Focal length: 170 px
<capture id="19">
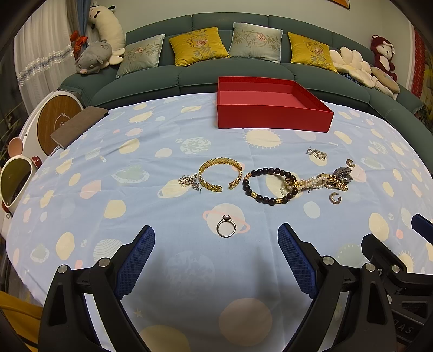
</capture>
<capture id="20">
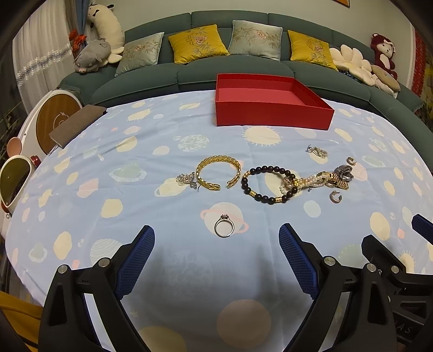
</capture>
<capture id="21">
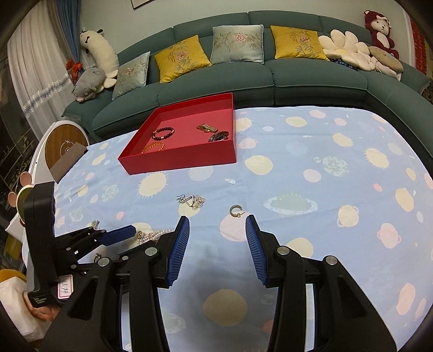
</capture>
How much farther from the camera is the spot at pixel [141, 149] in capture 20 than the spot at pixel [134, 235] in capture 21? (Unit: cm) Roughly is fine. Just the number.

6

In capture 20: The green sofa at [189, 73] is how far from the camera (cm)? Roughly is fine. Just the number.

82

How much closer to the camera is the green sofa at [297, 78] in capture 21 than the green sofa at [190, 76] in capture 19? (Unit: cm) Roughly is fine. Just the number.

11

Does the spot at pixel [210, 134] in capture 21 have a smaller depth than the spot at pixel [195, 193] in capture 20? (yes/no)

No

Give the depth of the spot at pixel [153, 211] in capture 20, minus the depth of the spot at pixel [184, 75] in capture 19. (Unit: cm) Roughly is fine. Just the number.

-66

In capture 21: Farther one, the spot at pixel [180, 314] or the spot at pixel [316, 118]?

spot at pixel [316, 118]

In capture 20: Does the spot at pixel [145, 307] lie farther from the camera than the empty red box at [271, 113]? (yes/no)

No

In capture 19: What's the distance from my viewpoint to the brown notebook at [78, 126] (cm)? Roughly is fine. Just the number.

38

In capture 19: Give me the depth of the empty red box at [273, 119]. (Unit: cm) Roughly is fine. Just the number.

28

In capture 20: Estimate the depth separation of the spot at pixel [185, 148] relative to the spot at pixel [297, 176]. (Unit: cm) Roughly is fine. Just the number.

5

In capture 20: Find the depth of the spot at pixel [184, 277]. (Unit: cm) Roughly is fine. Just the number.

14

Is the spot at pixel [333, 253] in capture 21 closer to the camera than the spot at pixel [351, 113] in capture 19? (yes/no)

Yes

